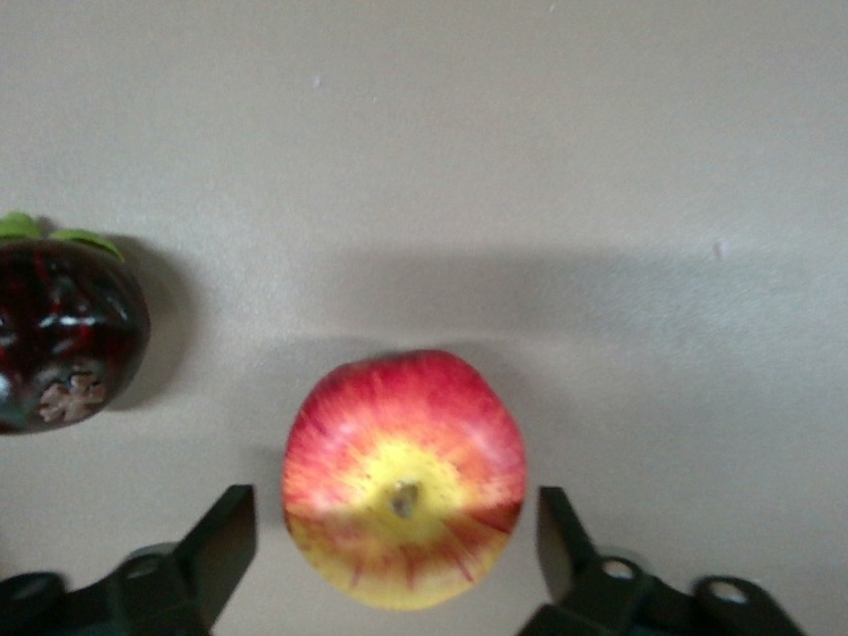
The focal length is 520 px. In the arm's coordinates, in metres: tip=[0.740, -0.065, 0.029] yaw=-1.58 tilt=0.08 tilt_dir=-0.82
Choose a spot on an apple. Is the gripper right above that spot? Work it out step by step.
Apple: at (406, 475)
Going straight down, the gripper lands at: (396, 517)
Offset right in the image ≈ 0.003 m
Offset up in the image ≈ 0.024 m
Image right, in the arm's axes = (cos(yaw), sin(yaw)) = (cos(-1.58), sin(-1.58)) = (-0.009, -1.000)
Image up, in the arm's axes = (-sin(yaw), cos(yaw)) = (1.000, -0.009)
Move = offset right * image right + offset up * image up = 0.003 * (-0.009, -1.000) + 0.024 * (1.000, -0.009) = (0.024, -0.003) m
Goal = tip + move = (0.740, -0.065) + (0.024, -0.003) = (0.764, -0.068) m
Distance to move = sqrt(0.024^2 + (-0.003)^2) = 0.024 m
Lined up (within 0.02 m)? 0.024 >= 0.02, so no
